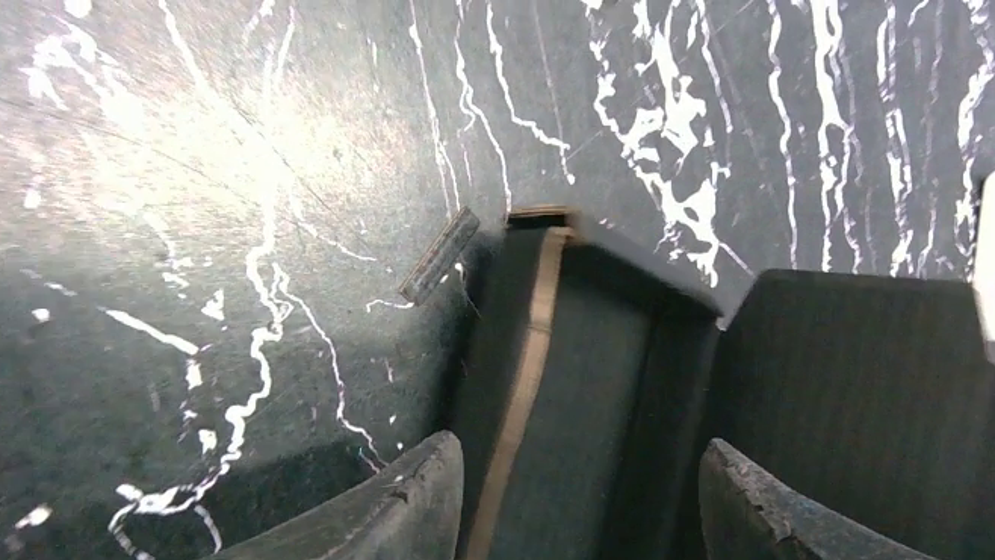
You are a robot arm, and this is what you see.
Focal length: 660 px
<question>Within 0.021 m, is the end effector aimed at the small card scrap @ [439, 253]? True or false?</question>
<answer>false</answer>
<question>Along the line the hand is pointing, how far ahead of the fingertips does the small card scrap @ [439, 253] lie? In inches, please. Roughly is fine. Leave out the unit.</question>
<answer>2</answer>
